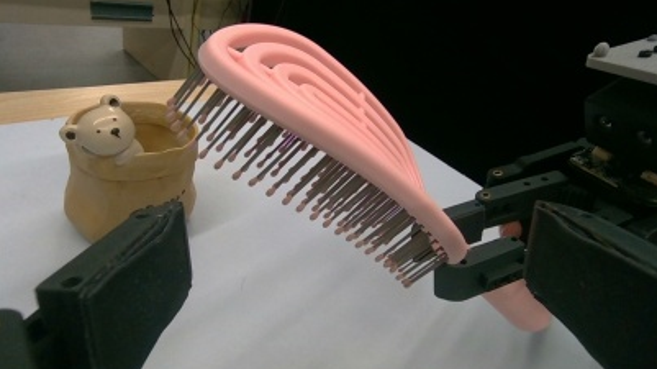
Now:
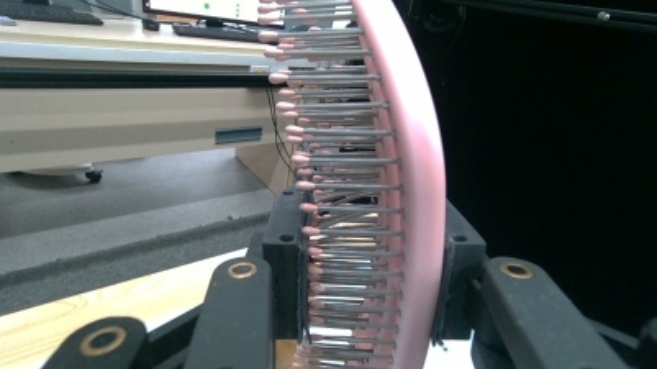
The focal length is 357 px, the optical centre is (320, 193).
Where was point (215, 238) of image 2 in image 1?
hidden
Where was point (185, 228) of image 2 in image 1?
hidden
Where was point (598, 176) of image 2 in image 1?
[489, 70]
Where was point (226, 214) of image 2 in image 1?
hidden
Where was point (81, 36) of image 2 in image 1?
out of view
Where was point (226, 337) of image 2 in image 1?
on the gripper
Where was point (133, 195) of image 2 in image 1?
out of view
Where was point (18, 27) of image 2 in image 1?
out of view
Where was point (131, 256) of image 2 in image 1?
out of view
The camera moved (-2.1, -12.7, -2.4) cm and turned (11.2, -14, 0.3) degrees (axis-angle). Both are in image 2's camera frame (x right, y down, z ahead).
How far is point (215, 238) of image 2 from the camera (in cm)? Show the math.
In image 1: hidden, so can't triangulate
Depth by eye ≈ 149.6 cm
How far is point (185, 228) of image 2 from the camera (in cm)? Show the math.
In image 1: hidden, so can't triangulate
Depth by eye ≈ 150.1 cm
